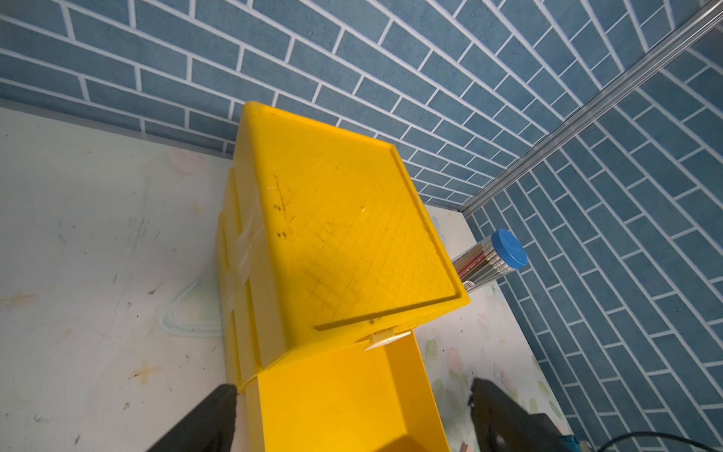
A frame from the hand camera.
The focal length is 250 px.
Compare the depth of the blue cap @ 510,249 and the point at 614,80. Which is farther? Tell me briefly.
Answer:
It's the point at 614,80.
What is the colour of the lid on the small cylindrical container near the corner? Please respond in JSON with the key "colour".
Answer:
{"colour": "blue"}
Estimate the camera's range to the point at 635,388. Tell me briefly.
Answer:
0.553 m from the camera.
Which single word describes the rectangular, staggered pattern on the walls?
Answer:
Brickwork
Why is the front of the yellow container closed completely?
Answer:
The front of the yellow container is not closed completely; it has an opening in its lower part.
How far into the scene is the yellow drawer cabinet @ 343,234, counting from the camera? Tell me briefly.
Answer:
I'd say 0.208 m.
